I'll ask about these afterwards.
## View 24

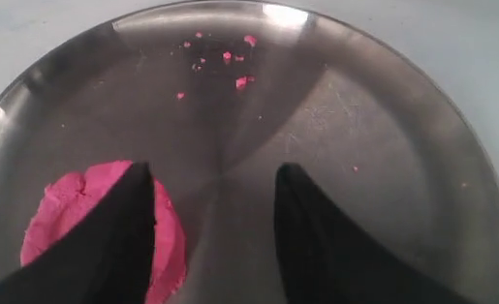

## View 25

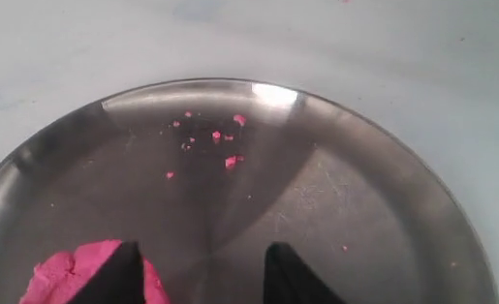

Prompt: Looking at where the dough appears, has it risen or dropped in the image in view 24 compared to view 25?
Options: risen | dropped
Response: risen

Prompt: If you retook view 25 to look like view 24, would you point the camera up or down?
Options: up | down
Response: down

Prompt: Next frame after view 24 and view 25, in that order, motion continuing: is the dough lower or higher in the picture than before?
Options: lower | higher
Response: lower

